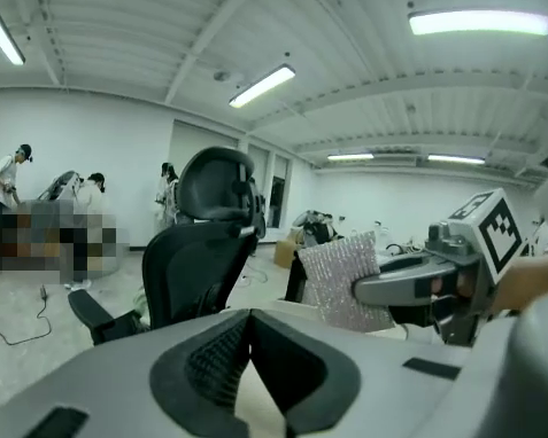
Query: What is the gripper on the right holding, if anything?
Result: A silvery, textured cloth or scrubber
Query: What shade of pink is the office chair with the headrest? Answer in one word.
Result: Black
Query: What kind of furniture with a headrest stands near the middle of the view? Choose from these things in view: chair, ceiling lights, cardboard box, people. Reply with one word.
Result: Chair
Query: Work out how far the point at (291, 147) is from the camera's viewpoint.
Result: 4.71 m.
